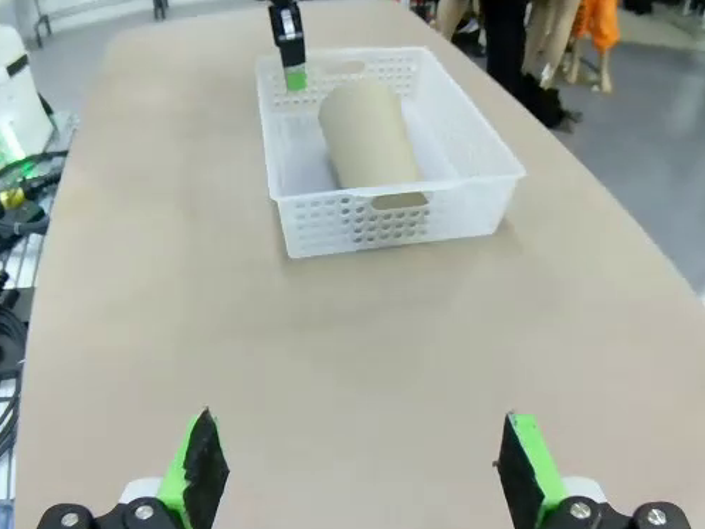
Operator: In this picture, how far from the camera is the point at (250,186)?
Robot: 51.5 cm
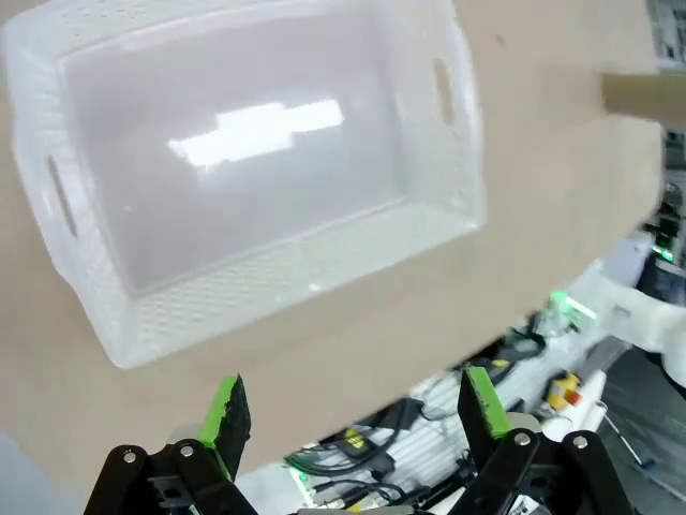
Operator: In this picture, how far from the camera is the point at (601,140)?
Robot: 47.1 cm
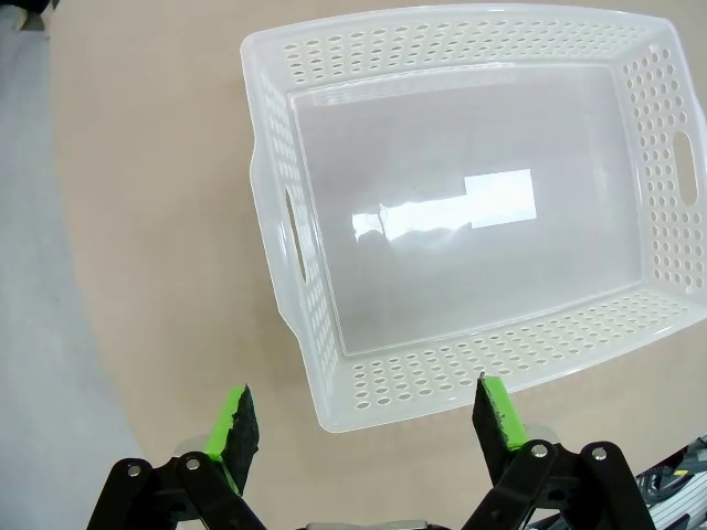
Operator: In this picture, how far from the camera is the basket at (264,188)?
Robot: 18.6 cm
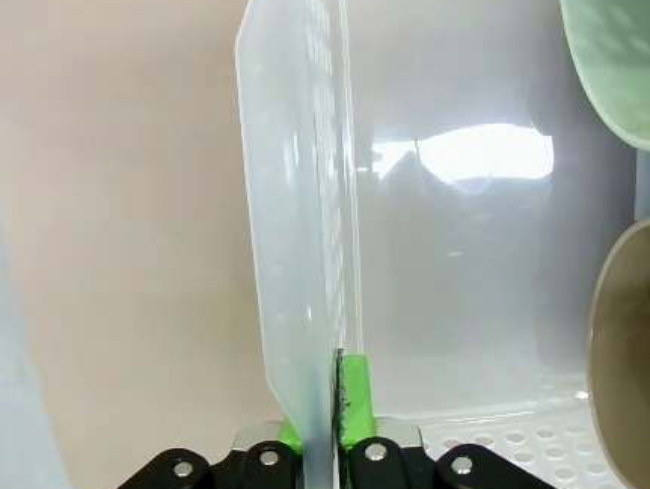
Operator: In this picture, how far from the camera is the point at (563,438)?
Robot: 19.4 cm
